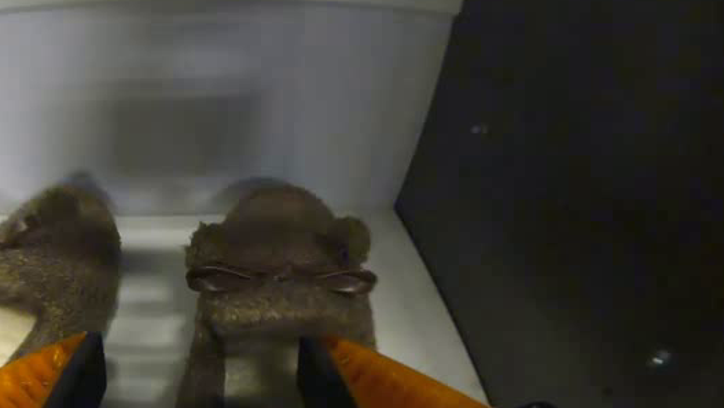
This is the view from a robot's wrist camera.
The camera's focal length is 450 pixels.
Of the white shoe cabinet at <154, 103> and the surface at <427, 405>, the one nearer the lens is the surface at <427, 405>.
Comparing the surface at <569, 133> with the surface at <397, 353>, the nearer to the camera is the surface at <569, 133>.
The scene depth at the surface at <92, 187> is 24.5 cm.
